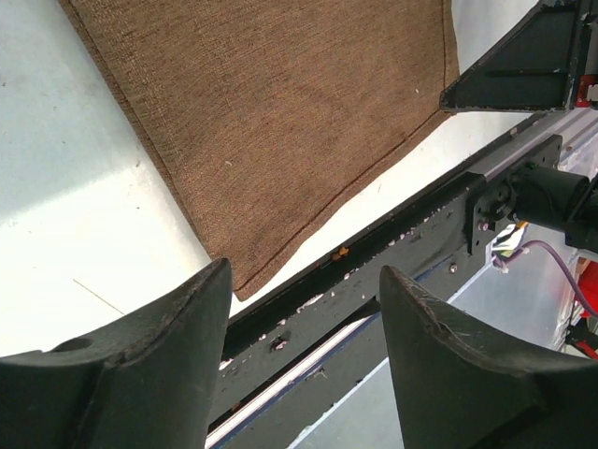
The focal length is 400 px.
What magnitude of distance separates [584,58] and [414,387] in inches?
9.21

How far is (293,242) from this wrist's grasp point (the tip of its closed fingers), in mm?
98

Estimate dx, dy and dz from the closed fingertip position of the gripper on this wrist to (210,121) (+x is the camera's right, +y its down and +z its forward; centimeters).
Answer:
(-4.5, -6.9, 4.7)

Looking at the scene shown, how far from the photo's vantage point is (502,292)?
20.94 inches

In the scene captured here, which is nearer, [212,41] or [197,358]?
[197,358]

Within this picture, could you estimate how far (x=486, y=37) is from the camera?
0.33 m

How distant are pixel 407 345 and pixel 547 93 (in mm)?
220

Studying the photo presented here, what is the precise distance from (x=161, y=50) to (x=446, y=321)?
15.8 centimetres

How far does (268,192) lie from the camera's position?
0.23 m

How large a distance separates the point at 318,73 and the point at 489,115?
224 millimetres

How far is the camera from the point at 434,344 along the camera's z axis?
8.4 cm

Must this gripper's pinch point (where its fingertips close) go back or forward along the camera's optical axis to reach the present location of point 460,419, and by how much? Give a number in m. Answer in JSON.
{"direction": "back", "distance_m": 0.080}

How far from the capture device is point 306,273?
288 millimetres

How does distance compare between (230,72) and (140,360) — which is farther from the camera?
(230,72)

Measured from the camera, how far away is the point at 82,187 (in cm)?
17.7

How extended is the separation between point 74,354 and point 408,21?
0.27 m

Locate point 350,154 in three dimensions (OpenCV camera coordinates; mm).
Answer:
(35, -46, 266)

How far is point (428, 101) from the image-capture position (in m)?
0.30

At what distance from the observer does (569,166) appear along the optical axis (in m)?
0.55

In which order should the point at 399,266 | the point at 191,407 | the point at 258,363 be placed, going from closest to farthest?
the point at 191,407
the point at 258,363
the point at 399,266

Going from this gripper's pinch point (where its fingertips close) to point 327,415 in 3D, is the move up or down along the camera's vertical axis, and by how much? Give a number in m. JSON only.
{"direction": "down", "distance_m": 0.149}

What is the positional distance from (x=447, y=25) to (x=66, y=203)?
27.0 centimetres

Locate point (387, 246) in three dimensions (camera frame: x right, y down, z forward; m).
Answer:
(0.074, 0.018, 0.333)

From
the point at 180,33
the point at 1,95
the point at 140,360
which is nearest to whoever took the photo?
the point at 140,360

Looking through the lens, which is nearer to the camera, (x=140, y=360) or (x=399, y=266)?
(x=140, y=360)

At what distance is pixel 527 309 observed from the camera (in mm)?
629

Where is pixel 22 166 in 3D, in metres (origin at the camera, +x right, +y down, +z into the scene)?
(-0.109, -0.023, 0.161)
